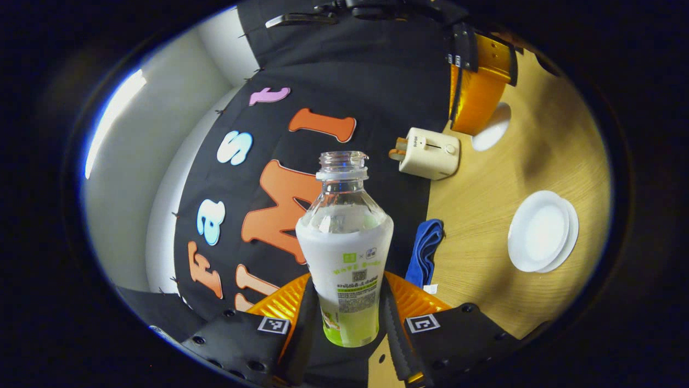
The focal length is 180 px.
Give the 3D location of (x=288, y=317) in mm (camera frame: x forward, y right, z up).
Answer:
(68, -30, -75)

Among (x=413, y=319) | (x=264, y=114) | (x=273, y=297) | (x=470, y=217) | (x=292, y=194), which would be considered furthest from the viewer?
(x=264, y=114)

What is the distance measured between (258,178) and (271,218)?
183 millimetres

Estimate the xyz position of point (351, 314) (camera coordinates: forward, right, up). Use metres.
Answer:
(0.096, 0.005, -0.095)

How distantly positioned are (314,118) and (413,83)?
434 mm

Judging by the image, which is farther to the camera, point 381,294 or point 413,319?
point 381,294

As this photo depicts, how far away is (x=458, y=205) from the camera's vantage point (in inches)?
14.50

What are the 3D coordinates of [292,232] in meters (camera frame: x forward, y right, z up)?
(0.537, -0.169, -0.141)

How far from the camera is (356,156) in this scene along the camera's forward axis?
0.305 feet

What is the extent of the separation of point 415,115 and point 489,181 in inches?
16.68

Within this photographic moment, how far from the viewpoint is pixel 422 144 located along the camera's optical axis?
404mm

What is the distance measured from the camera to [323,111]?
673 millimetres

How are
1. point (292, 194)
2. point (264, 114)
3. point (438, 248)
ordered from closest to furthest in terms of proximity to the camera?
point (438, 248), point (292, 194), point (264, 114)

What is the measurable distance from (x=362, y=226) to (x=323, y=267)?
3.4cm

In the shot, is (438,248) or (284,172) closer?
(438,248)

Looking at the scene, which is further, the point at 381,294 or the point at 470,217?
the point at 470,217

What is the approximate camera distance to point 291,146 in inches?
25.41

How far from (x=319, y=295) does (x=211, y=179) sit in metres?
0.811

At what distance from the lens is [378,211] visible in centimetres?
9.5

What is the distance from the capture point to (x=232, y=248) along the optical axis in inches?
20.64

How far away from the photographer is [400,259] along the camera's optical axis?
20.34 inches

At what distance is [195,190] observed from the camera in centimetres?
62.6

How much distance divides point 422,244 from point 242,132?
890 millimetres
